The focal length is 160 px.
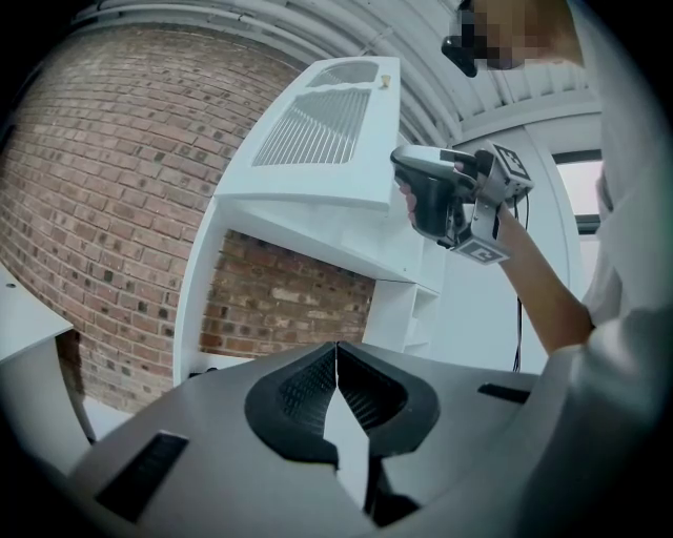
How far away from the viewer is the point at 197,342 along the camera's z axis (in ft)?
1.237

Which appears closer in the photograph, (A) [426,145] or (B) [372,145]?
(B) [372,145]

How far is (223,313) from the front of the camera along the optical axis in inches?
19.52

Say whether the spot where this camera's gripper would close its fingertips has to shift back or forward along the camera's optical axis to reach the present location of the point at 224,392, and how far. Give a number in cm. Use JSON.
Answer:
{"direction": "back", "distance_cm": 6.9}

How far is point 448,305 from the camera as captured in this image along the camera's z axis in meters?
0.759

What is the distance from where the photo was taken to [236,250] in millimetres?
517

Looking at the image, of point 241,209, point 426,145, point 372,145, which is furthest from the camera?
point 426,145

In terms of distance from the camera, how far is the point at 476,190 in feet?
0.461

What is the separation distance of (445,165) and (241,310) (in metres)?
0.677

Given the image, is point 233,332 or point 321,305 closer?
point 233,332

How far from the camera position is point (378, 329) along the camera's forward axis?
0.699 metres

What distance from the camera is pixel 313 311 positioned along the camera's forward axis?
2.307ft

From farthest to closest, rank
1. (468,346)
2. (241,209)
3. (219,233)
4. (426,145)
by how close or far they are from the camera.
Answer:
(426,145), (468,346), (219,233), (241,209)

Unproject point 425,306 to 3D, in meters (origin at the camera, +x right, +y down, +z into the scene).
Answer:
(0.488, 0.215, 0.784)

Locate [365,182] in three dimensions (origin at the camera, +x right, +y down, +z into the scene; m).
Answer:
(0.035, -0.099, 0.171)

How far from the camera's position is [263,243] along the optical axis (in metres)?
0.571

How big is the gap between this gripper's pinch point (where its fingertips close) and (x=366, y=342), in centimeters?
71.4

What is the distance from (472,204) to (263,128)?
41.2 centimetres

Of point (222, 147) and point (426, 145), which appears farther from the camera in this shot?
point (426, 145)

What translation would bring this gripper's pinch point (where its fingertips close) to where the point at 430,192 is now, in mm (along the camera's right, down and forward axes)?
(118, -152, 72)

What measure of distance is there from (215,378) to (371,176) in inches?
8.60

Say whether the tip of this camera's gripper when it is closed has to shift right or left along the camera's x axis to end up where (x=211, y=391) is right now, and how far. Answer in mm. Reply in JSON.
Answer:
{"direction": "left", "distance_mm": 52}

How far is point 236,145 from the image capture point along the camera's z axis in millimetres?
486

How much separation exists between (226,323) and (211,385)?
601mm

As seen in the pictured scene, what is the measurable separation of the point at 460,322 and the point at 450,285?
218mm

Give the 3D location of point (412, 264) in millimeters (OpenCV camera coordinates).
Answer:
(328, -11, 637)

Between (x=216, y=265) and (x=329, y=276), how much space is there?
18.62 inches
